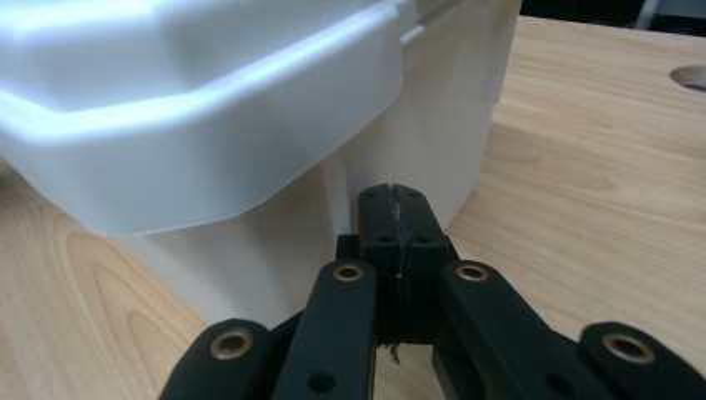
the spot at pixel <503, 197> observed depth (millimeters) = 211
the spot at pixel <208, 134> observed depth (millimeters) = 55
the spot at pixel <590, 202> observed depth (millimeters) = 202
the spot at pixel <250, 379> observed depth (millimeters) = 51
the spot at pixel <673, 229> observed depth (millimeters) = 183
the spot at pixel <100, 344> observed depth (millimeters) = 170
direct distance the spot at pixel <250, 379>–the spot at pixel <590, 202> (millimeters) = 212
